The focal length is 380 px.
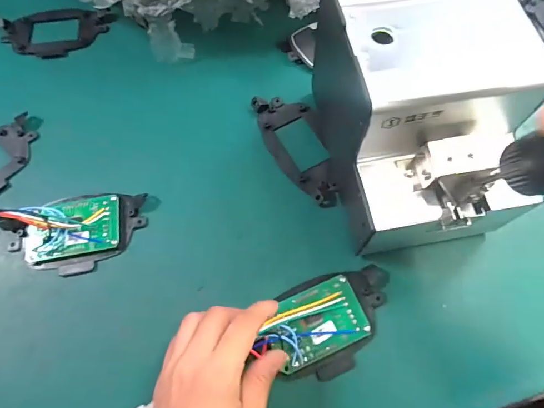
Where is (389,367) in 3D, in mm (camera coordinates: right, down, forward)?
(91, 124, 305)

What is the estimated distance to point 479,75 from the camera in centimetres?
23.3

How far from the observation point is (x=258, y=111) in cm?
38.1

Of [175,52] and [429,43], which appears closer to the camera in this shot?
[429,43]

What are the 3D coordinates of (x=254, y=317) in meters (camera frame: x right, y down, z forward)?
(-0.011, 0.075, 0.267)

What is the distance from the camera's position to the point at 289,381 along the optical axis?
0.297m

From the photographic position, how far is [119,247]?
34.2 cm

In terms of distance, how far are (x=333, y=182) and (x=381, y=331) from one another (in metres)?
0.131

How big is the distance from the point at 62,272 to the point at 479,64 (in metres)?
0.356

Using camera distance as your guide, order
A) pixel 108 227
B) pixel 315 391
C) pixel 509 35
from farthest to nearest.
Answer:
pixel 108 227 > pixel 315 391 > pixel 509 35

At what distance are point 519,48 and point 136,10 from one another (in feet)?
1.093

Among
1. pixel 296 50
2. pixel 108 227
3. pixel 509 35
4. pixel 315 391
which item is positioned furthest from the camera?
pixel 296 50

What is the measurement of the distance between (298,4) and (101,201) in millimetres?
258

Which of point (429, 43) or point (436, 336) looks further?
point (436, 336)

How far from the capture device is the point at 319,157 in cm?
37.0

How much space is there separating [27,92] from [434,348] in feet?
1.488

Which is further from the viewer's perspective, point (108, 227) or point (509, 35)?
point (108, 227)

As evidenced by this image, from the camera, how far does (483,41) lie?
0.236 m

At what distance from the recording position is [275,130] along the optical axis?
377 mm

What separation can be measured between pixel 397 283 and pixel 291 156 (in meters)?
0.148

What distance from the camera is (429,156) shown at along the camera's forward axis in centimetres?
25.2

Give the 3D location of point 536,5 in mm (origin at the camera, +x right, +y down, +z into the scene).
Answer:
(308, -231, 418)

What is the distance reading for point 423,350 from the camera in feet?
1.006
